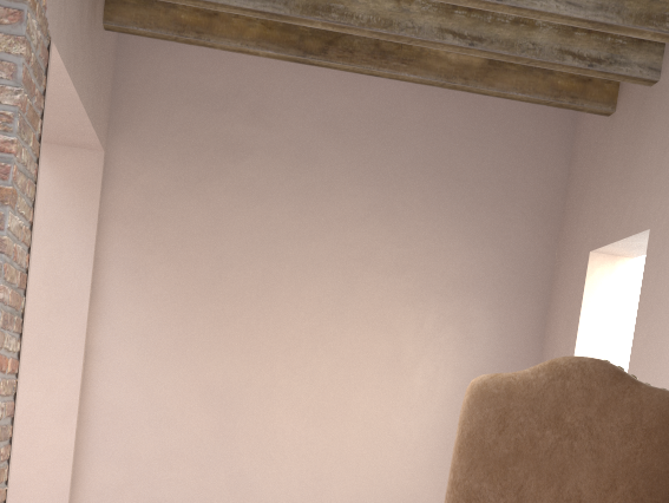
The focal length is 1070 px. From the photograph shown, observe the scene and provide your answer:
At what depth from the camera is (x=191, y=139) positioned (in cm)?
606

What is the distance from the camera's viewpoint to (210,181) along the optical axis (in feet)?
19.8

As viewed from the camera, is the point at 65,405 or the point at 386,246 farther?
the point at 386,246

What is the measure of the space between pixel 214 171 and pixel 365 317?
3.68 feet

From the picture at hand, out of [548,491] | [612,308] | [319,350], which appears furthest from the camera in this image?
[319,350]

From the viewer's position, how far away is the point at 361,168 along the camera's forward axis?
20.2ft

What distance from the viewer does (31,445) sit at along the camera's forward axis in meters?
5.68

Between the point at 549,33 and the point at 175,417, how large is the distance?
2.68 metres

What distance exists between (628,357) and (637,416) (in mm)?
6735

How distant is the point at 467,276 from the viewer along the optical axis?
614 centimetres

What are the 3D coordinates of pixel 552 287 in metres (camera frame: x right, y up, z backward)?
(1.23, -0.20, -6.16)

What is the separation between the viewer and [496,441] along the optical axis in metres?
2.13

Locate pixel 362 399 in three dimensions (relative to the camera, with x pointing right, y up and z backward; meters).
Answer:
(0.16, -0.81, -5.99)

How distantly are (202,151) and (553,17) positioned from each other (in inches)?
86.2

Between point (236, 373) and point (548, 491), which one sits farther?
point (236, 373)

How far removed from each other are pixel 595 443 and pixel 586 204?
12.9 feet

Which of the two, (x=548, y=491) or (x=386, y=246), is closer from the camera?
(x=548, y=491)

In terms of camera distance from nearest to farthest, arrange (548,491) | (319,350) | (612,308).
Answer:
(548,491) → (612,308) → (319,350)

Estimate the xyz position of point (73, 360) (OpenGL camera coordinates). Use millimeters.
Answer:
(-1395, -575, -5767)

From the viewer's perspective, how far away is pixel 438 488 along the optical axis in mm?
5968

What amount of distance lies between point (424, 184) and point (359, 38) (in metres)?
0.96

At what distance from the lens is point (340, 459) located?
5.93 m

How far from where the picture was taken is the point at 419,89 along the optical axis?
6.24m
